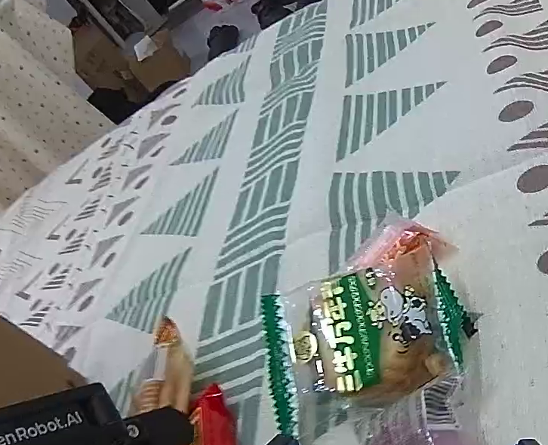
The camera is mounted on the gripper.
Guess how far the green-edged pastry pack @ <368, 335> is from the lens.
19.1 centimeters.

depth of the surface at <186, 53> relative to the surface at <539, 50>, how much more
203.2 centimeters.

What distance is the surface at <176, 9> from the camera at?
310.7 centimeters.

